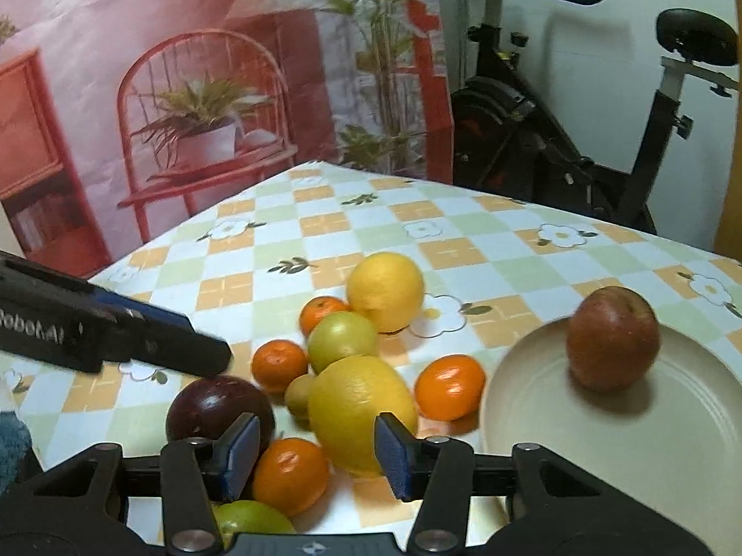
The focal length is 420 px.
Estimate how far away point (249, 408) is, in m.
0.198
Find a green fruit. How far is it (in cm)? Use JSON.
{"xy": [339, 336], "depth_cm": 24.1}
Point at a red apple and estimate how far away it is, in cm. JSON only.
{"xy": [614, 328], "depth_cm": 18.4}
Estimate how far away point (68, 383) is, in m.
0.309
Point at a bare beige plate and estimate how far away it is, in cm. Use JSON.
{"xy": [629, 435], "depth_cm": 18.0}
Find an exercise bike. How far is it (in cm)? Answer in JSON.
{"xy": [515, 151], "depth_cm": 101.5}
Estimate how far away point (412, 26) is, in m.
0.893
